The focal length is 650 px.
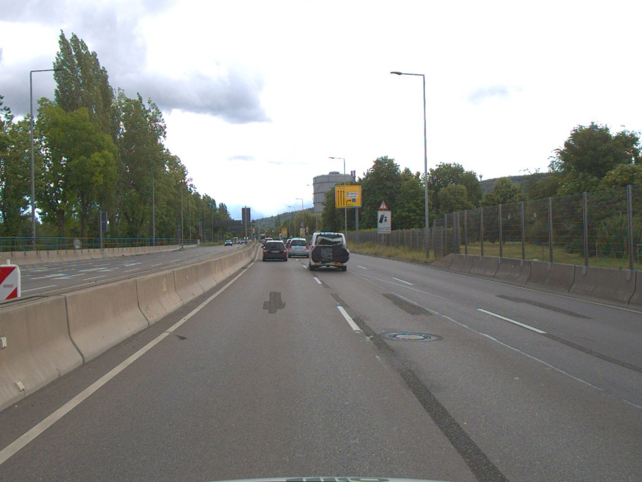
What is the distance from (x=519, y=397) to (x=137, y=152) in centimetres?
7192

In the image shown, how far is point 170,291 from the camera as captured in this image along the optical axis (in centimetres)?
1410

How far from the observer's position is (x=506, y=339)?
1051 cm

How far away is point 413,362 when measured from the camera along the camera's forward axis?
8334mm

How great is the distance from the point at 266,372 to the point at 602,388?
12.1ft

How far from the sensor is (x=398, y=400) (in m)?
6.37

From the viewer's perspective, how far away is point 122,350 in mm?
8954

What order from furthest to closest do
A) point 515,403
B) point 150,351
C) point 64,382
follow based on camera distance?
point 150,351, point 64,382, point 515,403

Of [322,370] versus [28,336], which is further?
[322,370]

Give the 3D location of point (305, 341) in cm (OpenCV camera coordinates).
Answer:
(-25, 147, 1003)

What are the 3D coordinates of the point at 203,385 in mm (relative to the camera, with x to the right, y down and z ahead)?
(-1254, 1464, 6860)

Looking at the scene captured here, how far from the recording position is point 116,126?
69911mm

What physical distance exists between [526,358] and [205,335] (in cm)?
493

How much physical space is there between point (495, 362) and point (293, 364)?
264 cm

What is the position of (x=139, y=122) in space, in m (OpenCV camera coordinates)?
(-21.82, -13.61, 77.35)

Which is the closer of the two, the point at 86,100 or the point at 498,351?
the point at 498,351

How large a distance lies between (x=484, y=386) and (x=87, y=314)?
200 inches

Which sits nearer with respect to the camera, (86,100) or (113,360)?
(113,360)

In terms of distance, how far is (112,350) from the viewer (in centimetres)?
887

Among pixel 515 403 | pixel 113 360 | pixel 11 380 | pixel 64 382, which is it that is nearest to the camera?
pixel 11 380

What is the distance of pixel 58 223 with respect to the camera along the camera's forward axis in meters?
57.4

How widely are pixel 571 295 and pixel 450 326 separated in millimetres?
8509

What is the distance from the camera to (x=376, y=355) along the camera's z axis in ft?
28.9
